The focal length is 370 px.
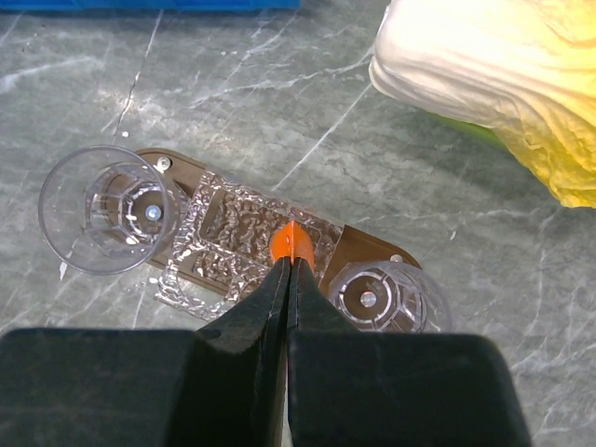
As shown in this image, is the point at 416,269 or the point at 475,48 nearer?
the point at 475,48

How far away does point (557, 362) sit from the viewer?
0.355 metres

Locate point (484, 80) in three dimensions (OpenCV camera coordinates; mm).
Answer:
(102, -80, 205)

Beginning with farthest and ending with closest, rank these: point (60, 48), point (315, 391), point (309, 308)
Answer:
point (60, 48), point (309, 308), point (315, 391)

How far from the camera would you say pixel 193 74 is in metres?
0.347

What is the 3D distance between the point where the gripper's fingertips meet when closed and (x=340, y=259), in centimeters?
17.8

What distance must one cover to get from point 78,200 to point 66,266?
13.0 centimetres

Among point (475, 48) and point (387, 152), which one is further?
point (387, 152)

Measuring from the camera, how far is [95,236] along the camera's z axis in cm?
27.1

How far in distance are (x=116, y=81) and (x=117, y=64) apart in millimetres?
16

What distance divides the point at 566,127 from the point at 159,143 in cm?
32.1

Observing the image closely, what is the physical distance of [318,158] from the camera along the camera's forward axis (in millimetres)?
350

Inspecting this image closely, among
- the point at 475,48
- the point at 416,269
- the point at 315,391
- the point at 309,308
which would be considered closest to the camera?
the point at 315,391

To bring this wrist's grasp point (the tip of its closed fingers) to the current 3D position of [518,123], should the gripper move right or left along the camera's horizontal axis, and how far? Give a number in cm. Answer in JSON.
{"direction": "right", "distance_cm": 13.4}

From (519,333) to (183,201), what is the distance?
0.337 m

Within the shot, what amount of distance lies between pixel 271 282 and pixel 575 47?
20.4 cm

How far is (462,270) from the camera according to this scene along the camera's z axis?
0.353 m

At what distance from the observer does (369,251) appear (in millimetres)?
323

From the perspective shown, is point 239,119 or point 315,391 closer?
point 315,391

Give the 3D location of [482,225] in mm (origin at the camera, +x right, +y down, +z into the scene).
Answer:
(172, 4, 352)

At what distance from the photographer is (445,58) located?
0.672 ft

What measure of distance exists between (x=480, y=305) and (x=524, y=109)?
0.210 meters

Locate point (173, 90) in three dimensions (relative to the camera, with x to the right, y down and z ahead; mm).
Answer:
(-125, -125, 347)

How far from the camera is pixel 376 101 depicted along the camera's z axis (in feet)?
1.145

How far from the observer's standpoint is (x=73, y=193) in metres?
0.250

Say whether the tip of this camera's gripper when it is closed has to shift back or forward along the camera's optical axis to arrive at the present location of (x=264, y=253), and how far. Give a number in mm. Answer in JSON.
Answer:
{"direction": "forward", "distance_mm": 101}

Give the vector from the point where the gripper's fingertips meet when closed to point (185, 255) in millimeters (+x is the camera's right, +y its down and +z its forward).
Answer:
(-74, 4, 95)
